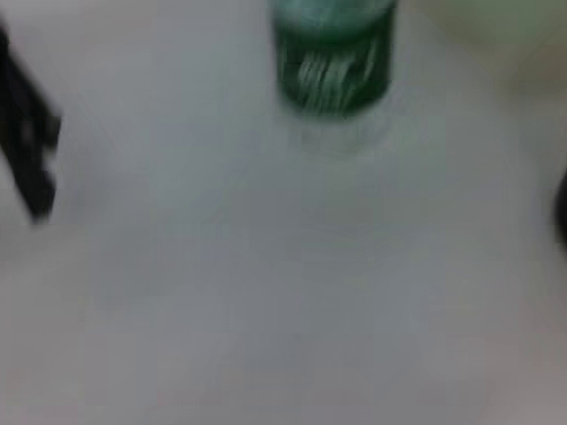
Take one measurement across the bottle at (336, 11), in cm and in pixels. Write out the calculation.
Actual size ≈ 5.4 cm
Opposite edges: (271, 11), (394, 11)
Apparent size = 394 − 271 = 123 px
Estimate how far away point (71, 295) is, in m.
0.32
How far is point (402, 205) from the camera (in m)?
0.34
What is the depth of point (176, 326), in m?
0.31
